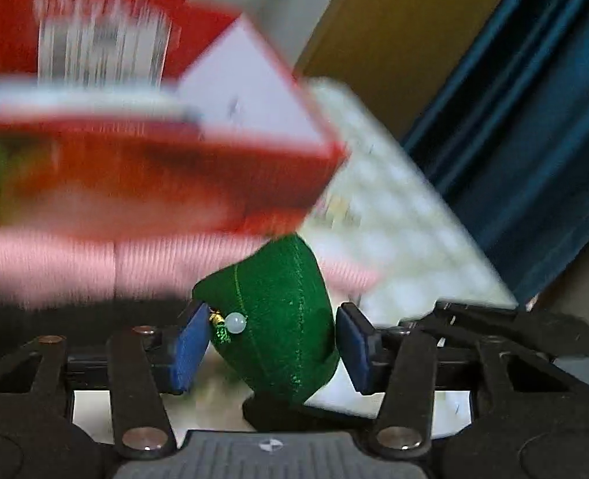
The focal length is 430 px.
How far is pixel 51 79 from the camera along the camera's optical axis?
1.133 ft

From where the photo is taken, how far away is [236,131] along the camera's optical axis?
0.340 meters

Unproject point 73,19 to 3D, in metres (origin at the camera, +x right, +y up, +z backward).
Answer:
(-0.197, 0.195, -0.314)

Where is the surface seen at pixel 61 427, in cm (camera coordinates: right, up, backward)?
(-3.7, -3.1, -5.8)

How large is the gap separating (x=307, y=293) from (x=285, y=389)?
0.108ft

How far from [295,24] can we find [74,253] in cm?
97.0

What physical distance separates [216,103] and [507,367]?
1.109 ft

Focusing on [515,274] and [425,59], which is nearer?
[515,274]

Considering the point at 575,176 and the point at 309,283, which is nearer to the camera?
the point at 309,283

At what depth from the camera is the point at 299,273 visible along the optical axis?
0.484 ft

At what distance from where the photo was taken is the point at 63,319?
19.7cm

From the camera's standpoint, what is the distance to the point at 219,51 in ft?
1.277

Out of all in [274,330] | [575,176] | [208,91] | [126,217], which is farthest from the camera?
[575,176]

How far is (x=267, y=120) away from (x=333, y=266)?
12.4cm

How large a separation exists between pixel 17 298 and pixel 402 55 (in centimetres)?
81.2

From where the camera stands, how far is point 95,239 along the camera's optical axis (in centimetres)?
23.4

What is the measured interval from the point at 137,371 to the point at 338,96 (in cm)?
66.4

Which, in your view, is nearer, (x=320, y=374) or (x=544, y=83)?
(x=320, y=374)

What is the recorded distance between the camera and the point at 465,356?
93mm

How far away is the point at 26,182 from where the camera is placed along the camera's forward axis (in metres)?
0.183

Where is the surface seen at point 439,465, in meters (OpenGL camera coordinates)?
(0.022, -0.034, -0.056)

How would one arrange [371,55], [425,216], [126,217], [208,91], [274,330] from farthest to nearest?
[371,55] > [425,216] > [208,91] > [126,217] > [274,330]

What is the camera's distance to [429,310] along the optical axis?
396mm
